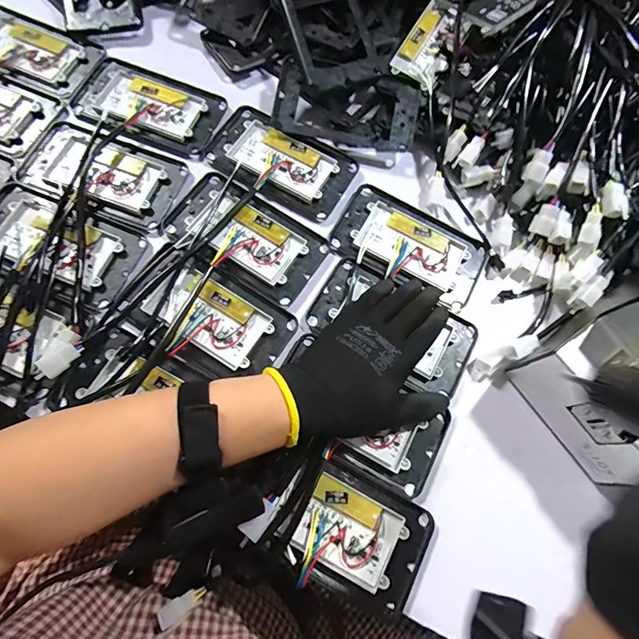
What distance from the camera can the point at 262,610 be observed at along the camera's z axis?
37.6 cm

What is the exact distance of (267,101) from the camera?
0.469m

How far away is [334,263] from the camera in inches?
16.01

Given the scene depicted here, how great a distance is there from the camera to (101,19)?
46.9 centimetres

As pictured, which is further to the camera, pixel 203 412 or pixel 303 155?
pixel 303 155

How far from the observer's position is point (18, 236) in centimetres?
37.3

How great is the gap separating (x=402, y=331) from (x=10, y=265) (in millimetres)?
364

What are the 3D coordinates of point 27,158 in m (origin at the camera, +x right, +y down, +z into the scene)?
(-0.301, -0.167, 0.407)

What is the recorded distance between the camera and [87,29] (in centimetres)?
46.3

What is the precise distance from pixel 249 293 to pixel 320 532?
0.223m

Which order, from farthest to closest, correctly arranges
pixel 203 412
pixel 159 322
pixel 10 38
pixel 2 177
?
pixel 10 38, pixel 2 177, pixel 159 322, pixel 203 412

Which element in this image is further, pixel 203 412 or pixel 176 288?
pixel 176 288

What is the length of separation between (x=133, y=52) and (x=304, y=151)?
0.244 meters

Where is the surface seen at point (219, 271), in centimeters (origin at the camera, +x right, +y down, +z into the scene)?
(-9.9, -4.7, 38.8)

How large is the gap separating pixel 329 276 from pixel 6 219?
32.0 centimetres

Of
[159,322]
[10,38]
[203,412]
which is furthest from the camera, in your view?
[10,38]

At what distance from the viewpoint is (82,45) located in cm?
46.5

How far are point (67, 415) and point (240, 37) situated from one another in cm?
46.9

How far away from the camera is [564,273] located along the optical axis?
15.58 inches

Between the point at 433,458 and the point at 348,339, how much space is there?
0.130 meters

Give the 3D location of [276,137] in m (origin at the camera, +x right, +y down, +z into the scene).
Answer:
(-0.048, -0.204, 0.446)

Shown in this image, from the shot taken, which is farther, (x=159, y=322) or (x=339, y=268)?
(x=339, y=268)

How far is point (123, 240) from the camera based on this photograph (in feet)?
1.270
